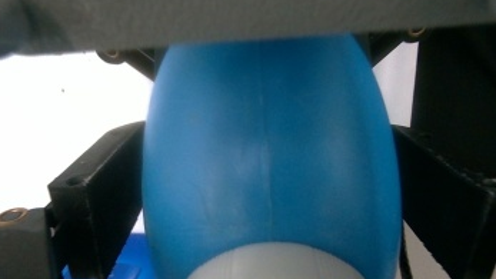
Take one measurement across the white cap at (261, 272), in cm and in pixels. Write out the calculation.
Actual size ~ 3.2 cm
Edges: (193, 272), (358, 272)
Size in pixels = 358 - 193 = 165 px
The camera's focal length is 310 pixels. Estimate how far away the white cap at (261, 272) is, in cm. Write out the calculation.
Depth = focal length * actual size / size in pixels = 310 * 3.2 / 165 = 6.0 cm
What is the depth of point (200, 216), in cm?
6.3
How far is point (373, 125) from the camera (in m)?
0.07
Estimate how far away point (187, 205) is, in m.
0.06
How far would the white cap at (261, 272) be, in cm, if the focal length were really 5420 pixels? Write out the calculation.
Depth = focal length * actual size / size in pixels = 5420 * 3.2 / 165 = 105.1 cm
